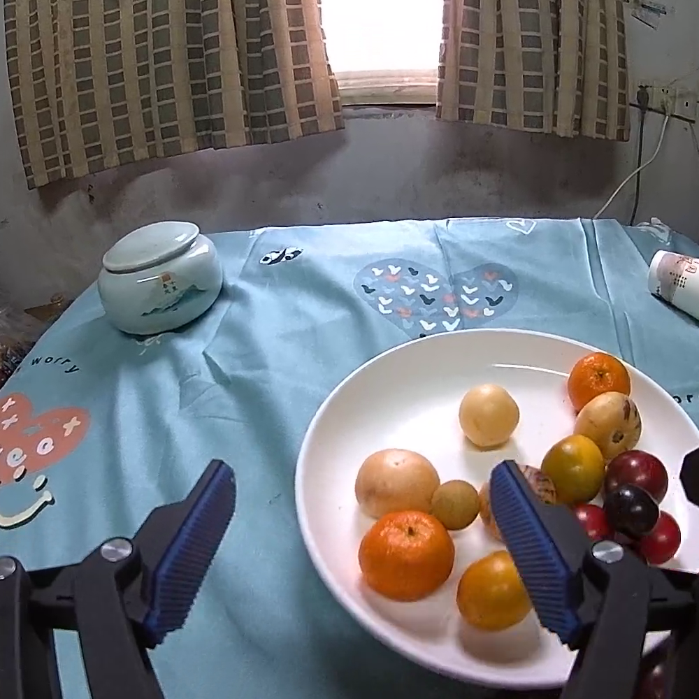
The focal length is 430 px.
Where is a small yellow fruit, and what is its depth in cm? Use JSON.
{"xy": [486, 414], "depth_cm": 25.2}
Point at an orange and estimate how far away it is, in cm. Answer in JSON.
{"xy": [405, 553], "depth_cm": 17.4}
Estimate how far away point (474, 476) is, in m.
0.248
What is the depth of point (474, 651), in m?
0.153
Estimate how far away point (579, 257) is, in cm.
47.4
